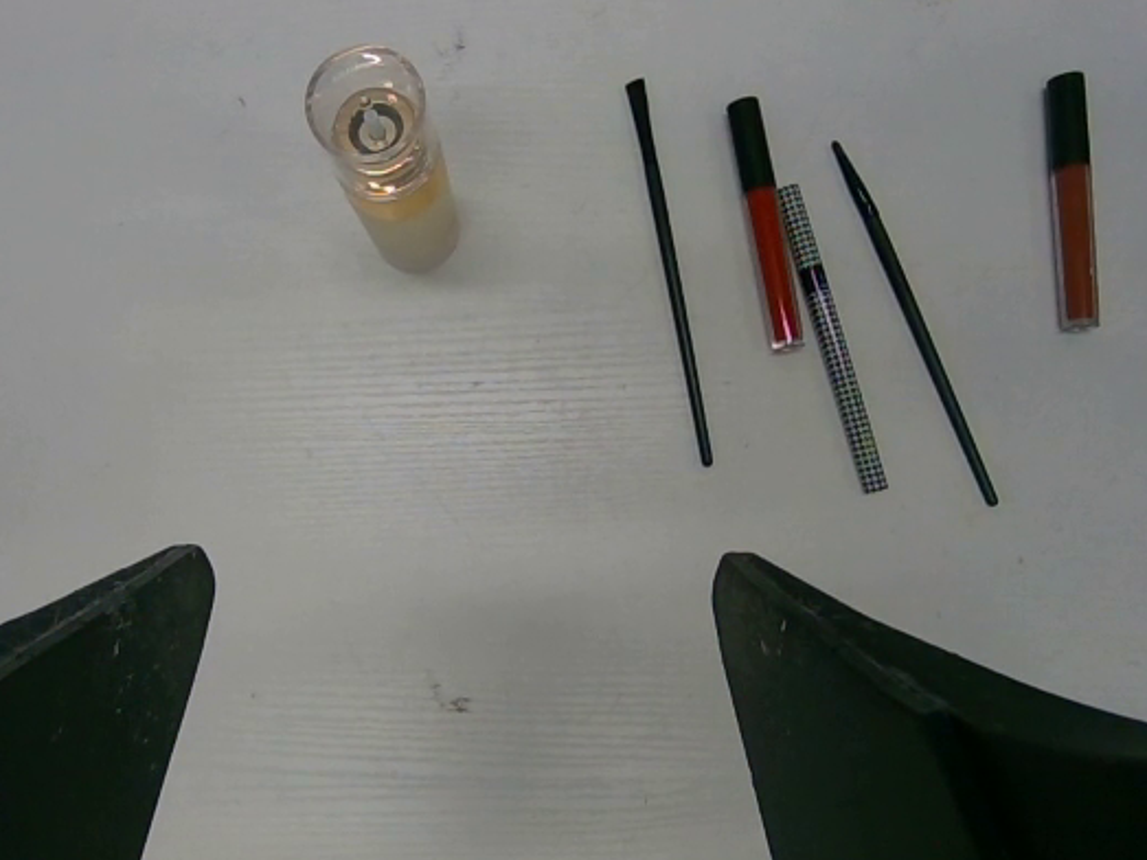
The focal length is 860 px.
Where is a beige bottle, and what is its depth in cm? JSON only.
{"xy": [387, 178], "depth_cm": 26.1}
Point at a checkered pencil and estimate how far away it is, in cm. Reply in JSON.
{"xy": [832, 336], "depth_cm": 34.3}
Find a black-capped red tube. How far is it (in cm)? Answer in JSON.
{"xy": [766, 224], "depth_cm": 34.1}
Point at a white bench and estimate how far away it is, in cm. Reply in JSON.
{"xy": [88, 413], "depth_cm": 35.6}
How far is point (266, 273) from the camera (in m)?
0.36
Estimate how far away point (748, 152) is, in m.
0.34
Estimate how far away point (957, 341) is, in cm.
34.6
